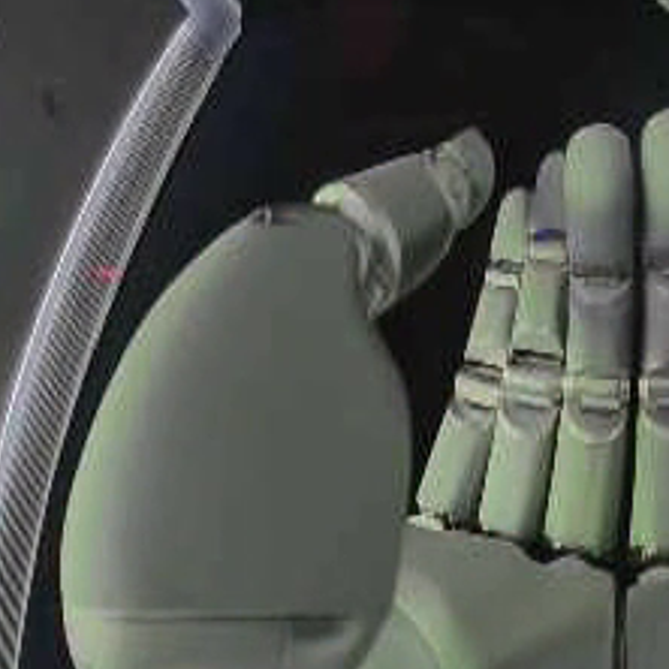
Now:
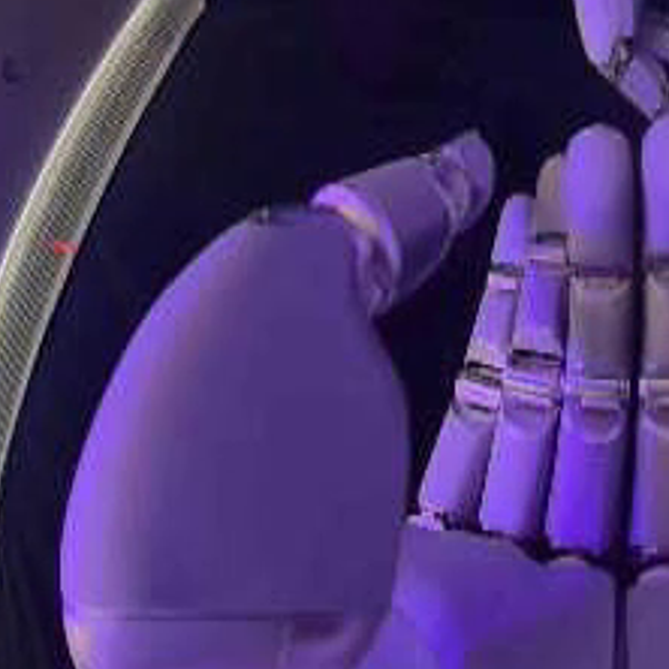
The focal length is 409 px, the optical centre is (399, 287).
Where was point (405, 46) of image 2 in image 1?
[448, 64]
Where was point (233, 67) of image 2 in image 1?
[273, 92]
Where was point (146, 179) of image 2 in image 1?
[188, 206]
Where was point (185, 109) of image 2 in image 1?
[225, 136]
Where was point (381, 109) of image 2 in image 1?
[427, 130]
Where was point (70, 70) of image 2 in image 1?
[109, 101]
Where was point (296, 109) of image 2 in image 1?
[340, 133]
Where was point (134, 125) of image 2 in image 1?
[174, 152]
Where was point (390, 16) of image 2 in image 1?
[431, 34]
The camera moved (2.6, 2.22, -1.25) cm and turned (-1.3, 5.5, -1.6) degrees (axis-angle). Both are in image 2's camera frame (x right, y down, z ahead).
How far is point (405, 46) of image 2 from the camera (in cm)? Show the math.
Same point in image 1: (448, 64)
Lens distortion: too large to triangulate
Estimated depth ≈ 85.6 cm
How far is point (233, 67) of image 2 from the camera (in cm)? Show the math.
Same point in image 1: (273, 92)
Lens distortion: too large to triangulate
Estimated depth ≈ 113.9 cm
